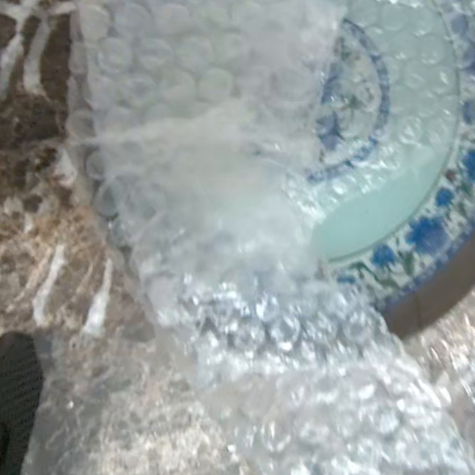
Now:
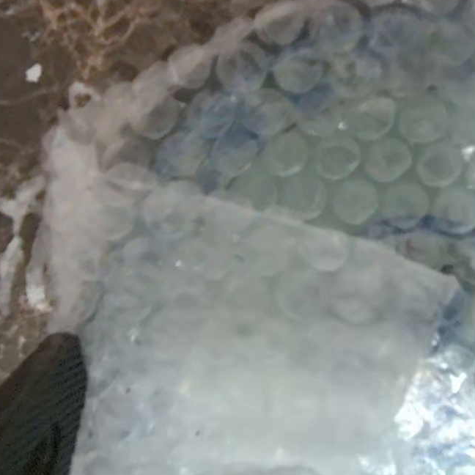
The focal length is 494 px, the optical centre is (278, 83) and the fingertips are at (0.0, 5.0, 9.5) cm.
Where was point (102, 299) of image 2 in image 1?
[116, 14]
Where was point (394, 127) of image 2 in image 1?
out of view
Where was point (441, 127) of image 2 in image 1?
out of view
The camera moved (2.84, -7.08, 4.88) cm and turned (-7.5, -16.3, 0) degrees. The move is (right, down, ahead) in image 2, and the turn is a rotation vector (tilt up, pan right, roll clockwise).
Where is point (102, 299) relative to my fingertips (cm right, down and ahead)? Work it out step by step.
In image 1: (116, 14)
Lens distortion: small
Corrected for the turn = (116, 14) rotated by (7.5, 16.3, 0) degrees = (260, -49)
Parallax in y = -49 - 299 = -348 px
Pixels from centre = -49 - 83 = -132 px
Depth = (focal length * move down - pixels from centre * move ahead) / parallax = (494 * (-7.08) - (-132) * 4.88) / (-348) = (-3497.52 - (-644.16)) / (-348) = -2853.36 / (-348) = 8.2 cm
Right of the camera ≈ -2.9 cm
Down from the camera ≈ 3.4 cm
From the fingertips = (right, down, depth) - fingertips = (-2.9, 3.4, 8.2) - (0.0, 5.0, 9.5) = (-2.9, -1.6, -1.3) cm
Would closing now pinch that exact spot? no
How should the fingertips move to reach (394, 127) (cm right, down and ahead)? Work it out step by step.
In image 1: out of view, so can't triangulate
Depth ≈ 10.0 cm
Right of the camera = (x - centre x) * depth / focal length = (394 - 278) * 10.0 / 494 = 2.3 cm
Down from the camera = (y - centre y) * depth / focal length = (127 - 83) * 10.0 / 494 = 0.9 cm
From the fingertips = (right, down, depth) - fingertips = (2.3, 0.9, 10.0) - (0.0, 5.0, 9.5) = (2.3, -4.1, 0.5) cm
Would closing now pinch that exact spot? no
